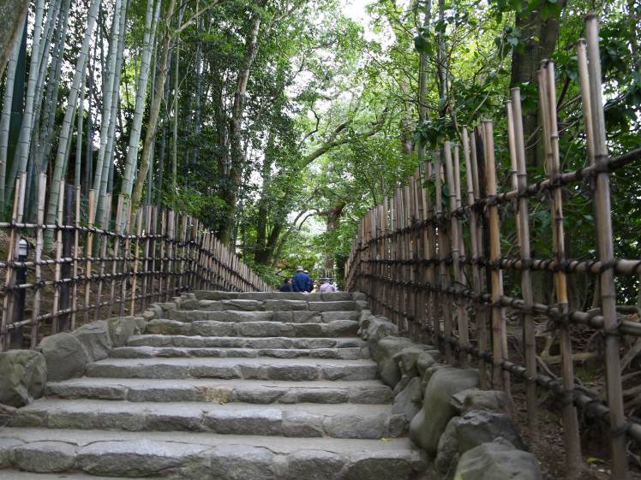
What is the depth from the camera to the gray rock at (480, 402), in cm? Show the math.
Opposite edges: (451, 402), (509, 400)
Real size parallel to the image plane ≈ 25.1 cm
Apparent size = √((509 − 451)² + (402 − 400)²) = 58 px
Focal length ≈ 570 px
Depth = focal length × real size / apparent size = 570 × 25.1 / 58 = 246.7 cm
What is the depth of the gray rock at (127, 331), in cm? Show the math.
Opposite edges: (107, 322), (146, 322)
Real size parallel to the image plane ≈ 34.4 cm
Apparent size = 146 − 107 = 39 px
Depth = focal length × real size / apparent size = 570 × 34.4 / 39 = 502.8 cm
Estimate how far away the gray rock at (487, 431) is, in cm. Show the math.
Opposite edges: (455, 432), (519, 431)
Real size parallel to the image plane ≈ 25.4 cm
Apparent size = √((519 − 455)² + (432 − 431)²) = 64 px
Depth = focal length × real size / apparent size = 570 × 25.4 / 64 = 226.2 cm
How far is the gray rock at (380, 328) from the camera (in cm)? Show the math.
Opposite edges: (363, 330), (397, 330)
Real size parallel to the image plane ≈ 26.9 cm
Apparent size = 397 − 363 = 34 px
Depth = focal length × real size / apparent size = 570 × 26.9 / 34 = 451.0 cm
